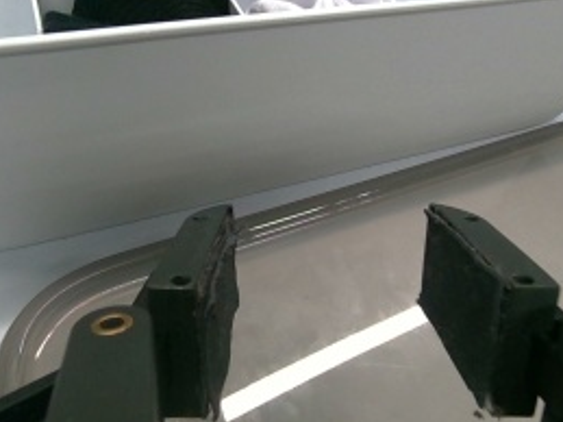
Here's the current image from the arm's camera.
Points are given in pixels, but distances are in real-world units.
Euclidean distance point (292, 403) to point (470, 362) ... 6.6 cm
z offset point (288, 218) from point (88, 75) ... 6.5 cm
point (451, 301) depth (from camera) ... 8.8 cm
est. distance point (194, 244) to point (288, 218) ... 9.0 cm
deeper of point (292, 403) and point (194, 244) ... Point (292, 403)
closer to camera (point (179, 14) vs point (470, 362)) ... Point (470, 362)
